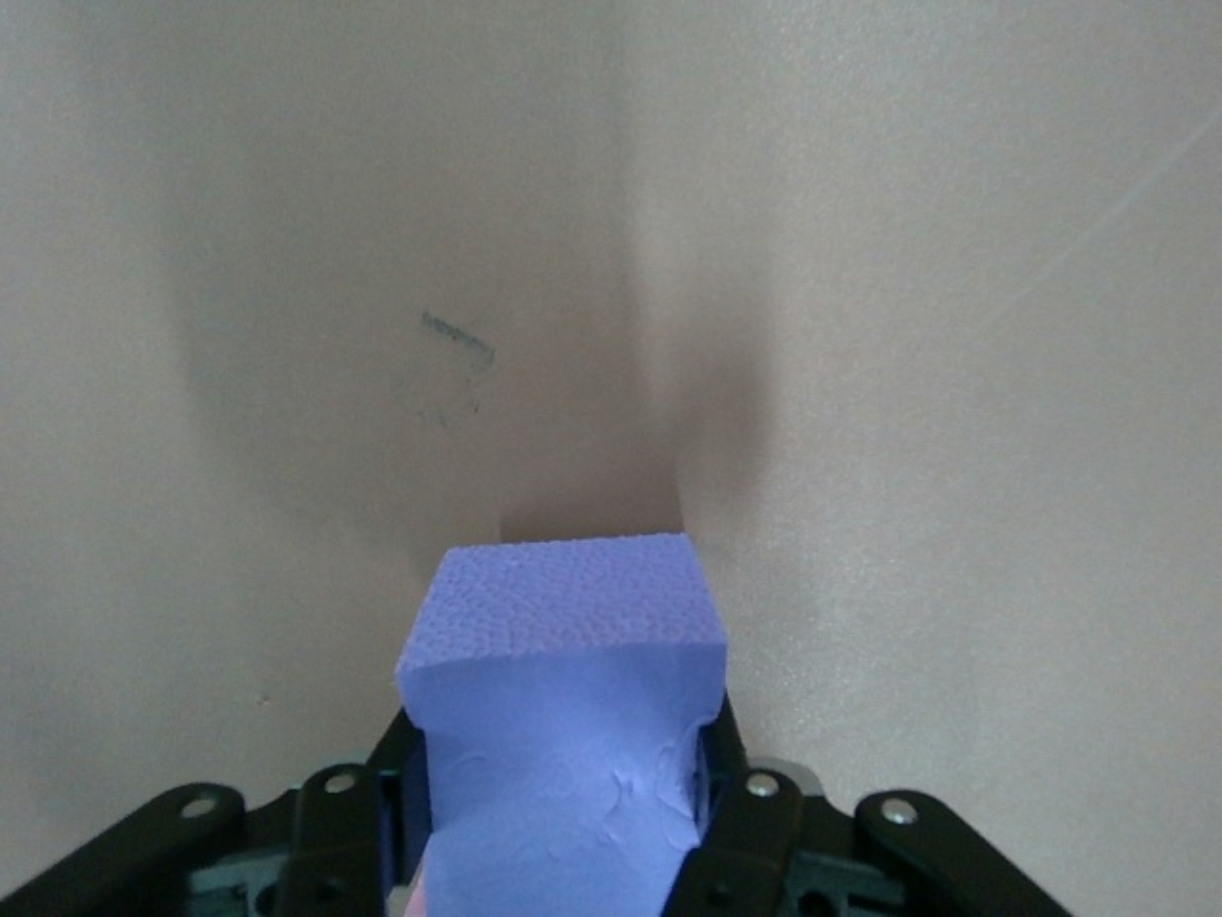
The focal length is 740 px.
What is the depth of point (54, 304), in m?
0.19
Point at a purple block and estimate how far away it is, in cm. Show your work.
Pixel: (562, 667)
Edge pixels: (421, 725), (699, 725)
Apparent span = 699 − 421 = 278 px
Actual span ≈ 5.1 cm
Distance from the camera = focal length × actual span / apparent span = 740 × 5.1 / 278 = 13.6 cm
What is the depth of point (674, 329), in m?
0.18
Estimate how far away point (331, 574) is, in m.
0.20
